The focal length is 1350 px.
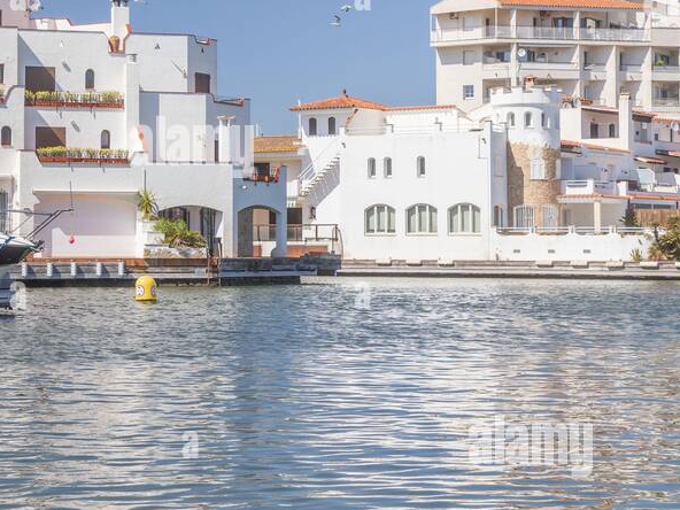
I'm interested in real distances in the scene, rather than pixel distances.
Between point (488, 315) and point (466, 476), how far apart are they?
108ft

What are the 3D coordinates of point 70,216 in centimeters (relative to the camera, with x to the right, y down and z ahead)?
(-1464, -207, 7262)

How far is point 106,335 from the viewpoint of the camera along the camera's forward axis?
118ft

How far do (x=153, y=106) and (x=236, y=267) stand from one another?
41.5 ft

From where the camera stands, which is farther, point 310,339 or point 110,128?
point 110,128

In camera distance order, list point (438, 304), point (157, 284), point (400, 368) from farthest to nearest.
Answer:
point (157, 284) → point (438, 304) → point (400, 368)

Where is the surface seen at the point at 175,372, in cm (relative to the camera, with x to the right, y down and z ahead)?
(-323, 231, 2642)

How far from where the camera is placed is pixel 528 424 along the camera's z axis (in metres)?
19.7

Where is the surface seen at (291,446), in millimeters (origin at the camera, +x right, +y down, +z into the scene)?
(-624, 2412, 17207)

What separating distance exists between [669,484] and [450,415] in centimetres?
585

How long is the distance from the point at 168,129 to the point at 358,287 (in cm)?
1554

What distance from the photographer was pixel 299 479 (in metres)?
14.7

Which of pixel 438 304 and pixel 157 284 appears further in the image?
pixel 157 284

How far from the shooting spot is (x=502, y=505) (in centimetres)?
1344

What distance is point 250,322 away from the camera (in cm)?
4247

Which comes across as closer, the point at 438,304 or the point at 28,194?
the point at 438,304

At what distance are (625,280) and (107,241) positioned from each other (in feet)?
101

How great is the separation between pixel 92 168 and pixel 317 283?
14061 millimetres

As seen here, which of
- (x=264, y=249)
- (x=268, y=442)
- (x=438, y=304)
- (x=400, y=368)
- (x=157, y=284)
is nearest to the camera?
(x=268, y=442)

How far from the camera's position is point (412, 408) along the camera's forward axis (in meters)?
21.4

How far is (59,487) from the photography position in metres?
13.9

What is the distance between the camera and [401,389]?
24107 millimetres

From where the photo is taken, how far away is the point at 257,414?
2038 centimetres
